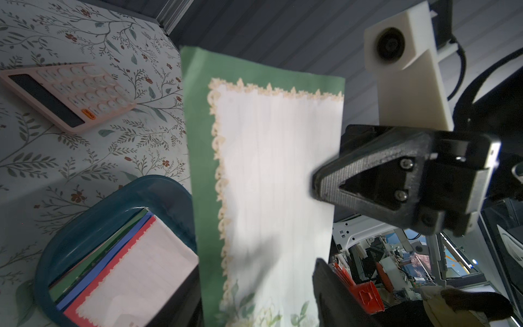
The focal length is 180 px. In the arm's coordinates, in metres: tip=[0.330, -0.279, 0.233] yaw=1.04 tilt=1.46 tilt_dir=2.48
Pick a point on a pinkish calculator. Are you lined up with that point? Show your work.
Pinkish calculator: at (73, 93)
Where the gripper would land, going straight down: (261, 266)
Gap right in the image ~ -0.181 m
Gap up in the image ~ 0.214 m
Image right, in the arm's axes = (cos(yaw), sin(yaw)) = (cos(1.04), sin(1.04)) = (0.506, 0.862)
Image up, in the arm's axes = (-sin(yaw), cos(yaw)) = (-0.862, 0.506)
Move = gap right * image right + gap up * image up = -0.181 * (0.506, 0.862) + 0.214 * (-0.862, 0.506) = (-0.276, -0.048) m
Target = tip + move = (0.330, -0.279) + (-0.276, -0.048) = (0.054, -0.327) m
Length of the move = sqrt((-0.276)**2 + (-0.048)**2) = 0.280 m
Lined up (within 0.02 m)? 0.280 >= 0.02, so no
